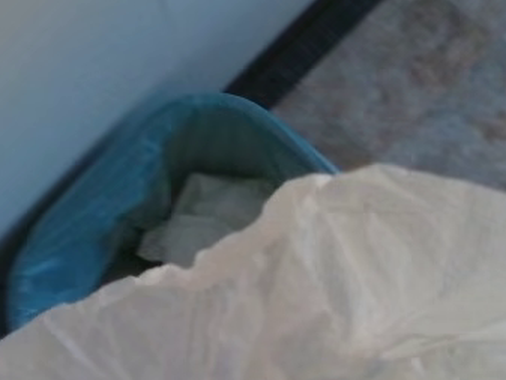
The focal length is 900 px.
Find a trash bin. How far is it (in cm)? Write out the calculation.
Pixel: (83, 230)
Edges: (20, 251), (281, 121)
Size in the image = √((281 − 20)² + (251 − 121)²) = 292 px
True size ≈ 22.6 cm
Distance from the camera = focal length × true size ÷ size in the image = 900 × 22.6 ÷ 292 = 69.7 cm
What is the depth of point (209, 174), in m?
0.895
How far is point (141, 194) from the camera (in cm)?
73.9
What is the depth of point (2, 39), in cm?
43.5
